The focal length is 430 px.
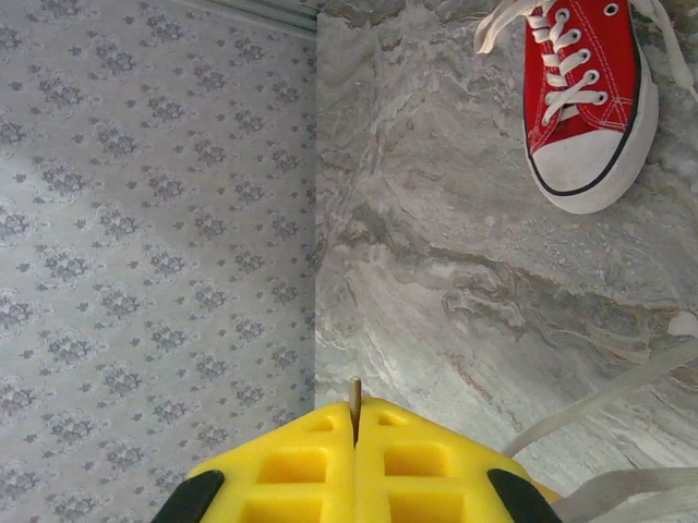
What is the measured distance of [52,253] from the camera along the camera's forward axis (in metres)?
0.570

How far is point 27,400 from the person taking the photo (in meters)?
0.566

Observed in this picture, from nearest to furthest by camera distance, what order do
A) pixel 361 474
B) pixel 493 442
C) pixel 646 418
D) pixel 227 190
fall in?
pixel 361 474, pixel 646 418, pixel 493 442, pixel 227 190

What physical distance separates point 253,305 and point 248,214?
6.13 inches

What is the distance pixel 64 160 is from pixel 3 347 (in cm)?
25.7

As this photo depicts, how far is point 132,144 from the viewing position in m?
0.613

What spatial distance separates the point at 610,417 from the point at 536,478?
0.099 meters

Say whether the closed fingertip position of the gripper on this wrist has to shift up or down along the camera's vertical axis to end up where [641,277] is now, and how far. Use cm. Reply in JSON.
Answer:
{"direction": "up", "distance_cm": 2.4}

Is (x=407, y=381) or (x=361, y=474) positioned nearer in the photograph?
(x=361, y=474)

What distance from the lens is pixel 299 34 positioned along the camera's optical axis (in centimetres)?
73.8

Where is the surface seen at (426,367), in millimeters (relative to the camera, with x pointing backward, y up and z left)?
(-496, -123, -89)

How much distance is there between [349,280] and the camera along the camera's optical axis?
2.068 ft

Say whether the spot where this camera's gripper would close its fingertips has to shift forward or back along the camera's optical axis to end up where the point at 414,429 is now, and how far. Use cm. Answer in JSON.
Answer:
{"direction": "back", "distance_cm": 1.7}

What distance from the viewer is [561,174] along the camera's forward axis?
30.4 centimetres

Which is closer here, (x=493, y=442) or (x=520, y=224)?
(x=520, y=224)

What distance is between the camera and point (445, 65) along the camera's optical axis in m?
0.457

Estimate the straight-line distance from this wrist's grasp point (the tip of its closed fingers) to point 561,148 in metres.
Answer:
0.286

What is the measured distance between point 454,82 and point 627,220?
23.0cm

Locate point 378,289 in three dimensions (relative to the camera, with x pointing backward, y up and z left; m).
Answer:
(-0.570, -0.036, -0.038)

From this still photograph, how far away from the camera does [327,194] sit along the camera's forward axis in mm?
676

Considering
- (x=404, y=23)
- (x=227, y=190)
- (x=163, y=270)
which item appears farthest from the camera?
(x=227, y=190)

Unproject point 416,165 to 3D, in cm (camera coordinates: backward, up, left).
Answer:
(-50.2, 11.4, -7.7)

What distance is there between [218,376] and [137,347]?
0.137m

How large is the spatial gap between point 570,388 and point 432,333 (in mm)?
165

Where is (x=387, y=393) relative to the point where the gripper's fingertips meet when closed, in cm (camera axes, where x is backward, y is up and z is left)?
(-46.8, -13.9, -4.8)

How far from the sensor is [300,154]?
756 mm

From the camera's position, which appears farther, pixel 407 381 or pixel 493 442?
pixel 407 381
